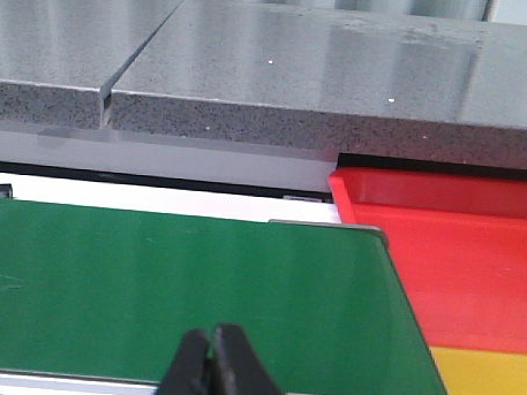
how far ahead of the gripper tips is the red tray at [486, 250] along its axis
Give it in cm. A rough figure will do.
36 cm

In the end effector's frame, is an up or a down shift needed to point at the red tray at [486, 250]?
down

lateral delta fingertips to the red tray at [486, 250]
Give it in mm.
right by 235 mm

